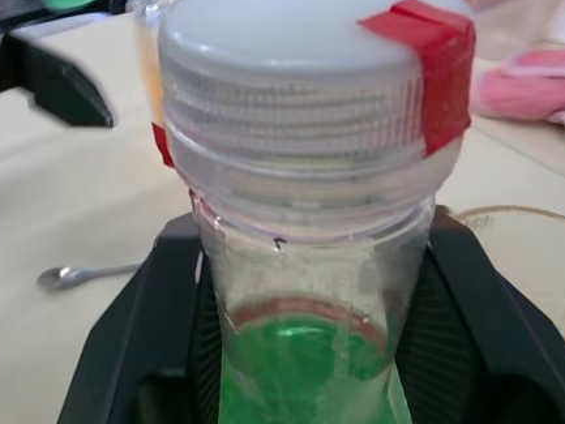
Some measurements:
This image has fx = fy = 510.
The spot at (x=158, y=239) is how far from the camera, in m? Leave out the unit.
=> 0.072
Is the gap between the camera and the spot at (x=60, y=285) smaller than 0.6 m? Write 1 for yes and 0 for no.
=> 1
